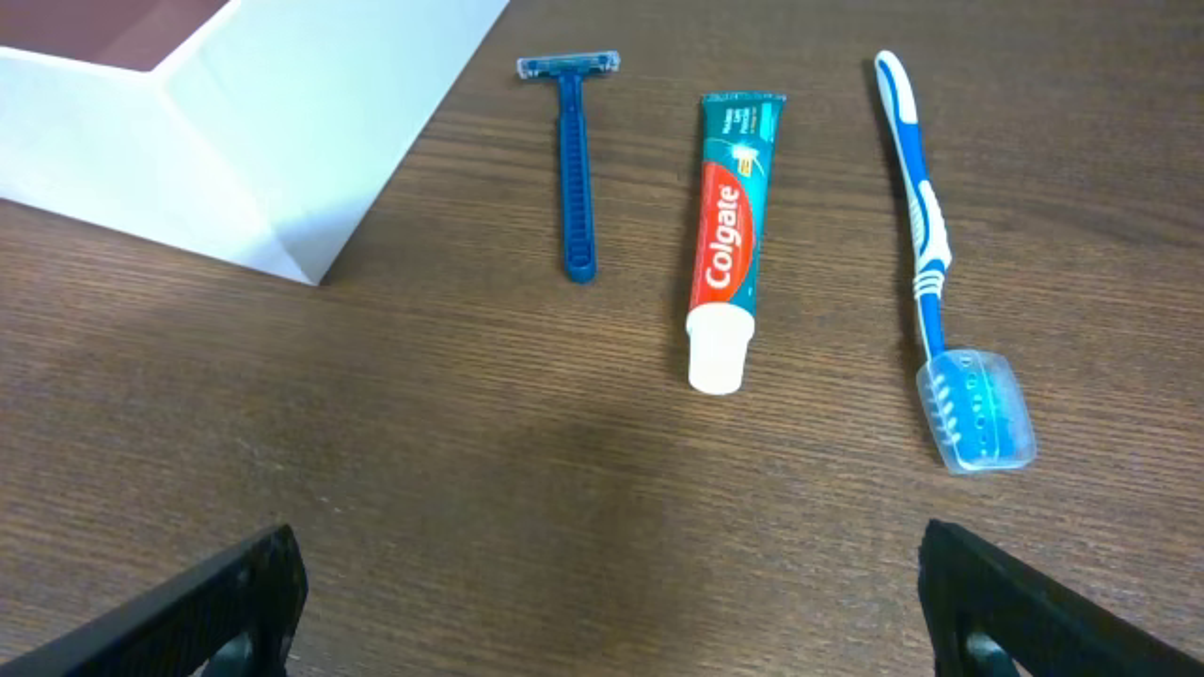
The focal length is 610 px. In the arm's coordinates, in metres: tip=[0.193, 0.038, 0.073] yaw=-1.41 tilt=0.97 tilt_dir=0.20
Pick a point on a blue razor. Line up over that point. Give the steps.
Blue razor: pixel (567, 66)
Where the gripper would land: (613, 620)
Gap right in the picture ≈ -0.019 m
Gap up in the picture ≈ 0.230 m
Picture right, in the arm's axes = (cos(yaw), sin(yaw)) = (cos(-1.41), sin(-1.41)) = (0.160, -0.987)
Picture up, in the arm's axes = (-sin(yaw), cos(yaw)) = (0.987, 0.160)
Move = gap right × picture right + gap up × picture up = -0.019 × (0.160, -0.987) + 0.230 × (0.987, 0.160) = (0.224, 0.056) m
Goal = tip + move = (0.193, 0.038) + (0.224, 0.056) = (0.417, 0.094) m
Distance to move = √(0.224² + 0.056²) = 0.231 m
Lined up to begin with (within 0.02 m)? 0.231 ≥ 0.02, so no
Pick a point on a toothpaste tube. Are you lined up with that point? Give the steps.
Toothpaste tube: pixel (742, 113)
Where the gripper would land: (613, 620)
Gap right in the picture ≈ 0.055 m
Gap up in the picture ≈ 0.188 m
Picture right, in the arm's axes = (cos(yaw), sin(yaw)) = (cos(-1.41), sin(-1.41)) = (0.160, -0.987)
Picture up, in the arm's axes = (-sin(yaw), cos(yaw)) = (0.987, 0.160)
Move = gap right × picture right + gap up × picture up = 0.055 × (0.160, -0.987) + 0.188 × (0.987, 0.160) = (0.194, -0.024) m
Goal = tip + move = (0.193, 0.038) + (0.194, -0.024) = (0.387, 0.014) m
Distance to move = √(0.194² + (-0.024)²) = 0.195 m
Lined up (within 0.02 m)? 0.195 ≥ 0.02, so no
